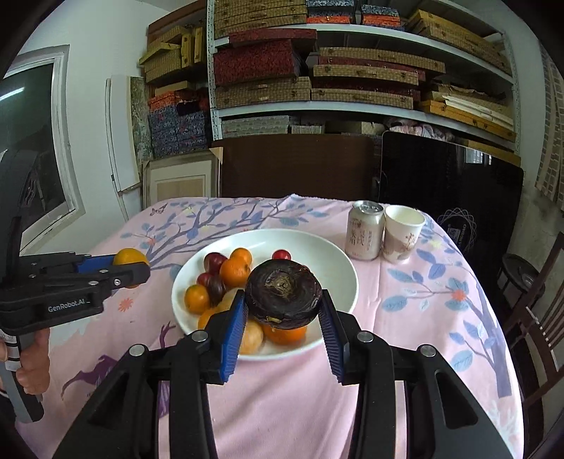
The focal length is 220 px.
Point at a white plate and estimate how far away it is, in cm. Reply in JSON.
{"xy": [326, 260], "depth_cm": 33.5}
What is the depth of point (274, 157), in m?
1.090
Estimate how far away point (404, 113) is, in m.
0.834
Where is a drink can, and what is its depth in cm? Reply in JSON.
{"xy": [365, 227], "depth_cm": 32.6}
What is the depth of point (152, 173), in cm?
123.6
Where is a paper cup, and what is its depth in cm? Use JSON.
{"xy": [404, 227], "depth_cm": 29.5}
